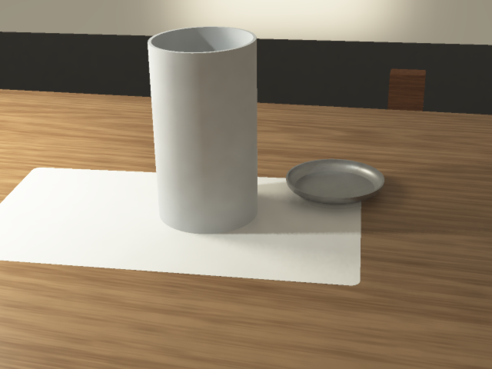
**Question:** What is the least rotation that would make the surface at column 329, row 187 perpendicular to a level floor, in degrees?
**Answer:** 90

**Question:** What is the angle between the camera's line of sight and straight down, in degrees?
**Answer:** 65

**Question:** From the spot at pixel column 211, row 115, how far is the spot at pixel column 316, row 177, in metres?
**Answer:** 0.256

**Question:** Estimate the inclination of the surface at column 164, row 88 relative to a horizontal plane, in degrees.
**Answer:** 90

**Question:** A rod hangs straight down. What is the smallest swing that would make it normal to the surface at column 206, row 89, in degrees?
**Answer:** 90

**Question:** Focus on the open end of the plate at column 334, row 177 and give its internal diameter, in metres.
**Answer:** 0.125

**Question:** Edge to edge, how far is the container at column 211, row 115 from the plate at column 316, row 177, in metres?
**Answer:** 0.050

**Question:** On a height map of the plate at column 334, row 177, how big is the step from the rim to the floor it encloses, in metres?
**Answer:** 0.014

